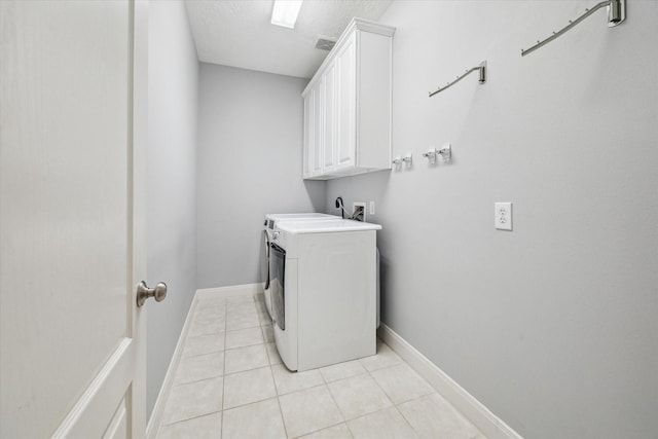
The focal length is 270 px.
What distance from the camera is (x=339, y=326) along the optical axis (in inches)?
75.2

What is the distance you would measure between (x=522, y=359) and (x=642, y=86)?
1.09 meters

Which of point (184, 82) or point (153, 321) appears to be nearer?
point (153, 321)

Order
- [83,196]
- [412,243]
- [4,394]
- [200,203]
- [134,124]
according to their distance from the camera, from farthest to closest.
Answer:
[200,203]
[412,243]
[134,124]
[83,196]
[4,394]

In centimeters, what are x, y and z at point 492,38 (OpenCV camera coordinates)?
(79, -87, 129)

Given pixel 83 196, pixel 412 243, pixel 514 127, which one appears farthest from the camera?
pixel 412 243

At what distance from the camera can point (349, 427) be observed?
1372 millimetres

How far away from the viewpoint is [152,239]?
127cm

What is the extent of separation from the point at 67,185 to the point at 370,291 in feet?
6.05

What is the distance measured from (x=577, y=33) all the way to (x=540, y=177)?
520 mm

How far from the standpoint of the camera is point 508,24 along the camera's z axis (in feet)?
4.00

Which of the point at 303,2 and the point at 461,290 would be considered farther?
the point at 303,2

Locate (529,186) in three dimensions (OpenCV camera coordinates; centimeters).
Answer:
(85, -14, 114)

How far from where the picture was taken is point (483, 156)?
1345 millimetres

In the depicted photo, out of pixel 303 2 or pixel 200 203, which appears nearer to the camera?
pixel 303 2

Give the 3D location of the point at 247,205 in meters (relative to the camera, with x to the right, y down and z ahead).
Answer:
(-1.01, -0.18, 3.33)

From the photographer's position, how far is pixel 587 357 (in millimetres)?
967

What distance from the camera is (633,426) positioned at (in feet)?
2.80

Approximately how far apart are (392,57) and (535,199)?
1.58 meters

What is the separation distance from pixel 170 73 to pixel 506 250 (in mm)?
2130

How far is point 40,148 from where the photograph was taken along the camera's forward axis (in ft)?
1.08

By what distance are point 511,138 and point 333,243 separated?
117 centimetres

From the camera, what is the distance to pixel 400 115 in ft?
6.59
